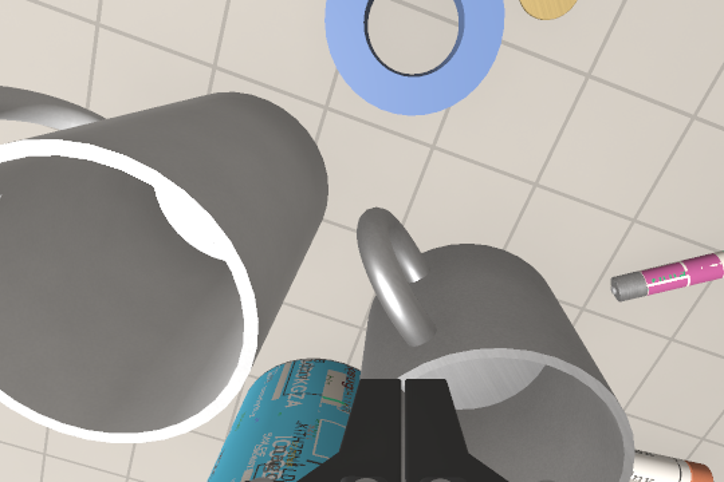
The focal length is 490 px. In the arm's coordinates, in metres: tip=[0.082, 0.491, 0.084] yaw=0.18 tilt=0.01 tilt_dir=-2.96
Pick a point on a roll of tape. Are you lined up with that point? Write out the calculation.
Roll of tape: at (416, 89)
Spot straight below the gripper: (403, 305)
Offset right in the image ≈ 0.004 m
Offset up in the image ≈ 0.055 m
Image right, in the arm's axes = (cos(yaw), sin(yaw)) = (cos(0.18), sin(0.18)) = (0.984, 0.179)
Image up, in the arm's axes = (-sin(yaw), cos(yaw)) = (-0.179, 0.984)
Move = offset right × image right + offset up × image up = 0.004 × (0.984, 0.179) + 0.055 × (-0.179, 0.984) = (-0.006, 0.055) m
Target = tip + move = (0.082, 0.491) + (-0.006, 0.055) = (0.076, 0.546) m
Distance to move = √((-0.006)² + 0.055²) = 0.055 m
Lined up (within 0.02 m)? 0.055 ≥ 0.02, so no
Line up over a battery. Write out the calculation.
Battery: at (672, 276)
Spot straight below the gripper: (403, 305)
Offset right in the image ≈ 0.105 m
Offset up in the image ≈ -0.018 m (as if seen from straight overhead; perspective puts the point's pixel above the landing spot)
Image right, in the arm's axes = (cos(yaw), sin(yaw)) = (cos(0.18), sin(0.18)) = (0.984, 0.179)
Image up, in the arm's axes = (-sin(yaw), cos(yaw)) = (-0.179, 0.984)
Move = offset right × image right + offset up × image up = 0.105 × (0.984, 0.179) + (-0.018) × (-0.179, 0.984) = (0.107, 0.001) m
Target = tip + move = (0.082, 0.491) + (0.107, 0.001) = (0.189, 0.492) m
Distance to move = √(0.107² + 0.001²) = 0.107 m
Lined up to begin with (within 0.02 m)? 0.107 ≥ 0.02, so no
